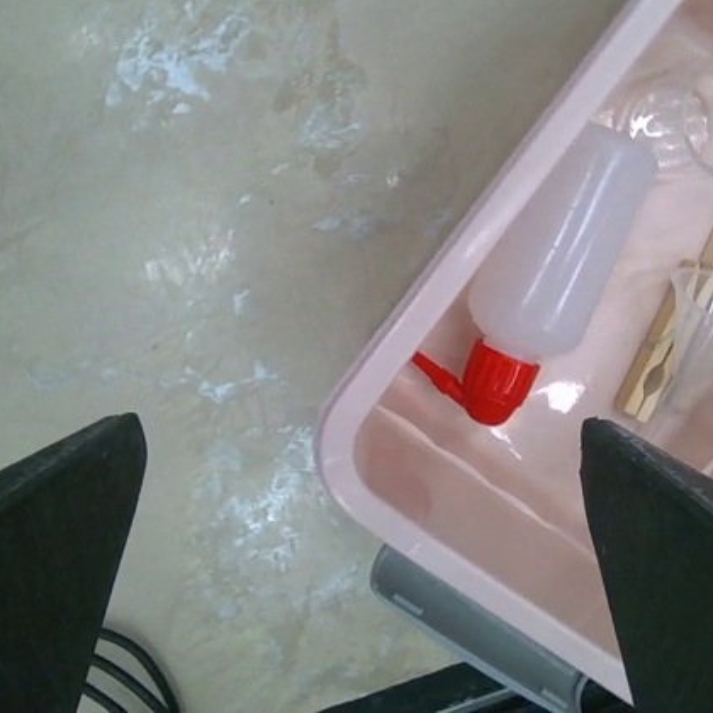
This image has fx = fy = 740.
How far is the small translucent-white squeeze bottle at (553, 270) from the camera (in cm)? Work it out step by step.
Real size ≈ 14.8 cm
Opposite edges: (459, 401), (644, 145)
Apparent size = √((644 - 459)² + (401 - 145)²) = 316 px
Distance from the camera = focal length × real size / apparent size = 740 × 14.8 / 316 = 34.7 cm
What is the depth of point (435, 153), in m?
0.375
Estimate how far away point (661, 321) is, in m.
0.401
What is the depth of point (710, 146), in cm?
39.0
